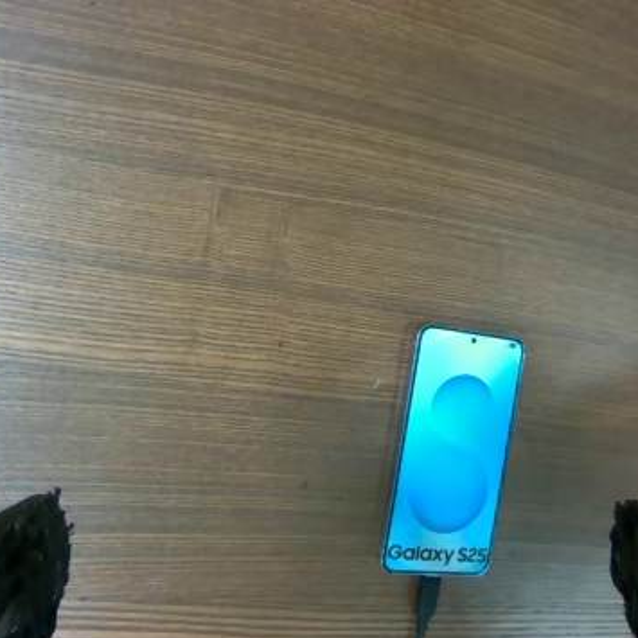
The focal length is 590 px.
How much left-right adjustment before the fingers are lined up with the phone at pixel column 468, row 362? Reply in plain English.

6.9 cm to the right to line up with the phone.

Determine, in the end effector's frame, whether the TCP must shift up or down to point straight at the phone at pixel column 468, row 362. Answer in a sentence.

In the tool frame, the vertical direction toward the phone at pixel column 468, row 362 is down.

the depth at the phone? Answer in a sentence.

It's roughly 34.3 cm from the lens.

